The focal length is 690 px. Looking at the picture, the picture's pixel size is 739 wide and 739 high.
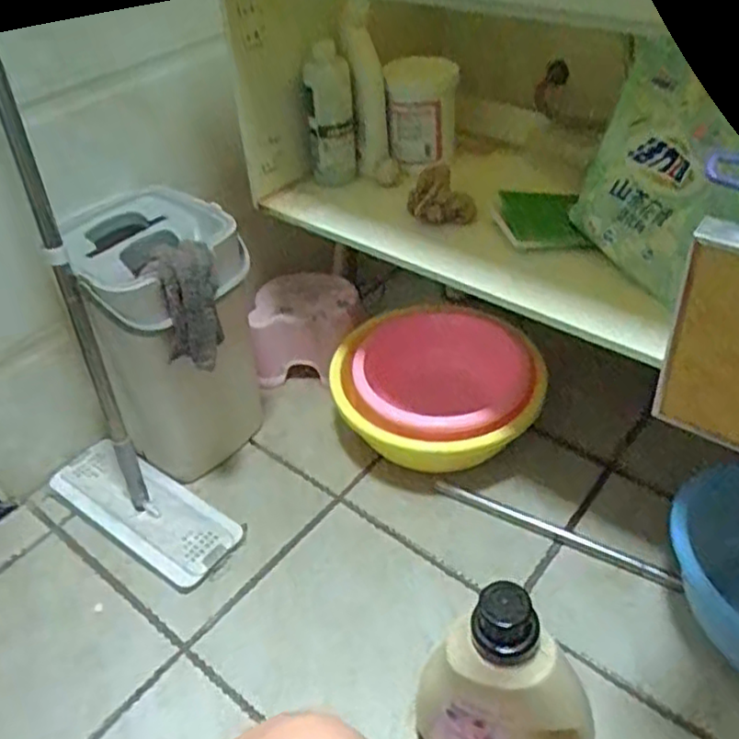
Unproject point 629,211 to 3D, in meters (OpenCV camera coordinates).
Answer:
(0.295, -0.179, 0.782)

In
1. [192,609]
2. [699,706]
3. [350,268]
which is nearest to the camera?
[699,706]

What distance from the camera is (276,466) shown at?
1.111m

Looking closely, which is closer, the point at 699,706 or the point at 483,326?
the point at 699,706

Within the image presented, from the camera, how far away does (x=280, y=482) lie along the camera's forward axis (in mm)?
1087

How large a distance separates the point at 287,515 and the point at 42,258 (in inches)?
19.22

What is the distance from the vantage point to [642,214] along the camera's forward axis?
30.15 inches

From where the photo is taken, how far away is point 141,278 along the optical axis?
0.849m

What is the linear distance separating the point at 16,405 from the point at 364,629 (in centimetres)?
61.3

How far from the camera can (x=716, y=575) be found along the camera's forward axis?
823 mm

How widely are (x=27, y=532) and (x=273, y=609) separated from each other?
15.66 inches

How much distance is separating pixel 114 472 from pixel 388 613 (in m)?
0.476

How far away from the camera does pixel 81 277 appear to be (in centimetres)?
84.1

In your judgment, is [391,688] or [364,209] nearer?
[391,688]

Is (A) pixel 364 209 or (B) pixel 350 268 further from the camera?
(B) pixel 350 268

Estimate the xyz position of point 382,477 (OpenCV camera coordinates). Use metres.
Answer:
(0.021, 0.172, 1.097)

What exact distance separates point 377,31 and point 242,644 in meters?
0.853

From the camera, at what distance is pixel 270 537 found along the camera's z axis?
1.006 meters

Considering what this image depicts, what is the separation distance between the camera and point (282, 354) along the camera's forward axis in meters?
1.224

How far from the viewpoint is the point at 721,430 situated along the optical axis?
451mm

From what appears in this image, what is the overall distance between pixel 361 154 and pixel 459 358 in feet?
1.194

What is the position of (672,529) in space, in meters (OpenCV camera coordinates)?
(0.374, 0.198, 0.848)

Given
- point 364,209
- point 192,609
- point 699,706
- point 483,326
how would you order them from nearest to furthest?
point 699,706, point 192,609, point 364,209, point 483,326
